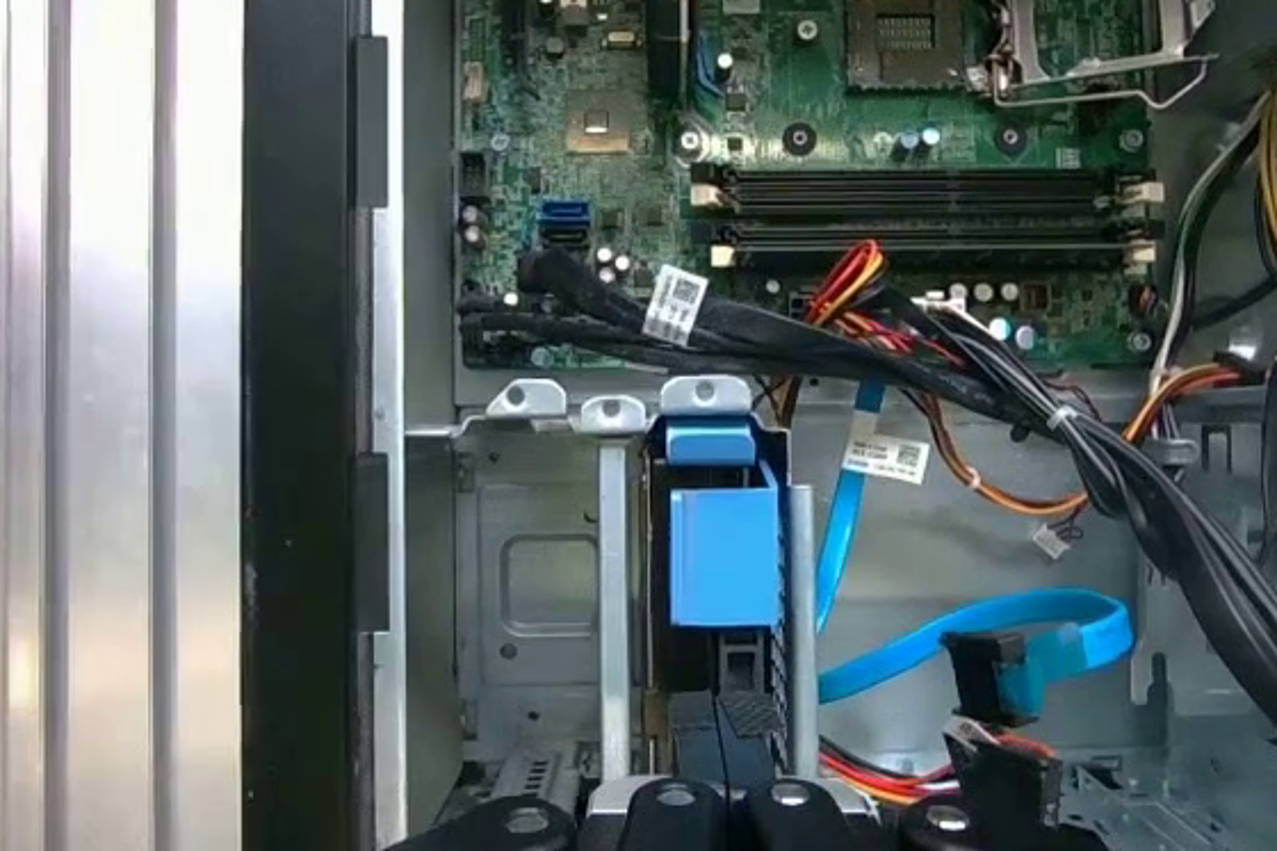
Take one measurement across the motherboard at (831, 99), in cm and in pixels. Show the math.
True span ≈ 24.1 cm
Edge pixels: (459, 99), (1143, 99)
Apparent span = 1143 - 459 = 684 px
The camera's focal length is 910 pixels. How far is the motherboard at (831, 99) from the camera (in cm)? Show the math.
Depth = focal length · true span / apparent span = 910 · 24.1 / 684 = 32.1 cm
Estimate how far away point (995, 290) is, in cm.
31.3
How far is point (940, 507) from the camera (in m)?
0.331
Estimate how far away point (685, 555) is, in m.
0.174
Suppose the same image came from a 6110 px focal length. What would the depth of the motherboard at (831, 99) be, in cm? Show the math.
Depth = focal length · true span / apparent span = 6110 · 24.1 / 684 = 215.3 cm
